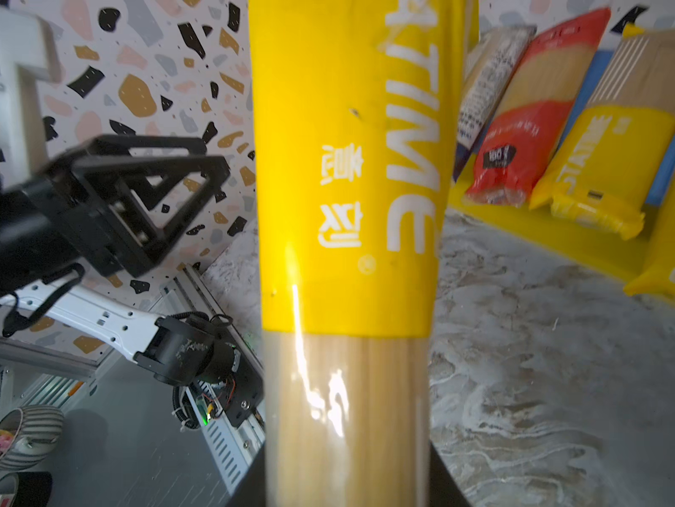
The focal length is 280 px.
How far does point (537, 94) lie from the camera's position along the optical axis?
0.309 m

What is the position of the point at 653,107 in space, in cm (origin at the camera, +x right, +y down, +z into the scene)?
(29.8, -12.9, 25.7)

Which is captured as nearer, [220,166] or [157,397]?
[220,166]

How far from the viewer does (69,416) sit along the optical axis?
2.014 feet

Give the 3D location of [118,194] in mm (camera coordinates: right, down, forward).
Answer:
(-125, -32, 167)

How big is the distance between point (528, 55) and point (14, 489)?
101.9 centimetres

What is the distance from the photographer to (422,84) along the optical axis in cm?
6.9

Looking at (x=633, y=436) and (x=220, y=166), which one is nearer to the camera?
(x=220, y=166)

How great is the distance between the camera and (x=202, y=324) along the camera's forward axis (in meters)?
0.435

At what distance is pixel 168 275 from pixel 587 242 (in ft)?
2.711

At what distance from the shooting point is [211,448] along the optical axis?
0.449 meters

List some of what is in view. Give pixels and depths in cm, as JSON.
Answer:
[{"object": "yellow PASTATIME pack", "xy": [343, 220], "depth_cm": 6.1}]

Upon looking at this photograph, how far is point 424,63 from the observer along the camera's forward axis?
7.0 cm

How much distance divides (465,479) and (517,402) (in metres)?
0.100

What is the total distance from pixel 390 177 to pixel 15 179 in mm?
240

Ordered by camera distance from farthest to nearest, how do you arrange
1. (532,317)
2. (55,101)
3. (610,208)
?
(55,101) > (532,317) > (610,208)

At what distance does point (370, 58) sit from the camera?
6.5 cm

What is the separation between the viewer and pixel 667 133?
0.246 metres
